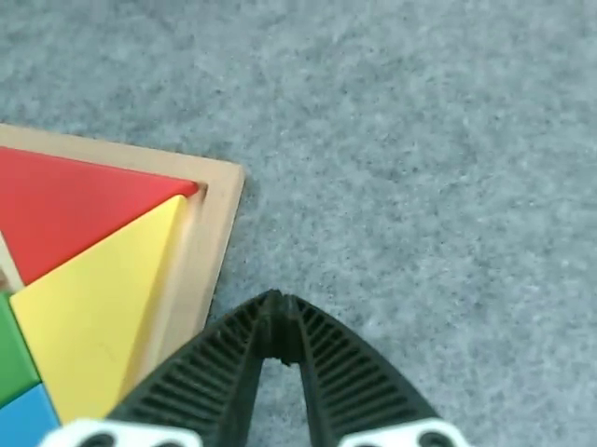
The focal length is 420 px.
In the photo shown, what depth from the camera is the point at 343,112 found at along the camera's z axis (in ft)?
0.538

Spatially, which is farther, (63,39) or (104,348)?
(63,39)

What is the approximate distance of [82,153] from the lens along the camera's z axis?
0.517ft

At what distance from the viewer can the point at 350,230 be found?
15.1cm

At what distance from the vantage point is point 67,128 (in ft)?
0.567

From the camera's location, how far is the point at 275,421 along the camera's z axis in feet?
0.444

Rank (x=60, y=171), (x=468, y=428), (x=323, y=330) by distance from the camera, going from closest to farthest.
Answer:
(x=323, y=330) → (x=468, y=428) → (x=60, y=171)

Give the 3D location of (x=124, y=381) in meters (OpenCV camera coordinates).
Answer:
(-0.058, 0.050, 0.133)

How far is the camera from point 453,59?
0.166 metres

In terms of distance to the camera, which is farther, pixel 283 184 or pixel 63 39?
pixel 63 39

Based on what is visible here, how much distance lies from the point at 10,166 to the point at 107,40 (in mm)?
68

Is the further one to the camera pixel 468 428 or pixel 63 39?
pixel 63 39

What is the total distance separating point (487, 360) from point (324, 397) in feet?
0.245

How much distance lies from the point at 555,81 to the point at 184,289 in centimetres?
15.6

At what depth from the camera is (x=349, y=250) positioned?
14.9 cm

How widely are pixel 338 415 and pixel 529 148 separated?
0.123 meters

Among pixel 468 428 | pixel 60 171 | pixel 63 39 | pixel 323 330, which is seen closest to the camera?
pixel 323 330

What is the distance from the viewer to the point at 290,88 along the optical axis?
169 millimetres

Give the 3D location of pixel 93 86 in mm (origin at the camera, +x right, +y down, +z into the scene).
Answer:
(-91, -58, 177)

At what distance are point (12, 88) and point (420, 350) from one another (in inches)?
7.74

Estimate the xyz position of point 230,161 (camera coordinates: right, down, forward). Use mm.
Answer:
(-30, -24, 162)

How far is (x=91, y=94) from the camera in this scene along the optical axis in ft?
0.578

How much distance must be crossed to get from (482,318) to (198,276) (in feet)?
0.314
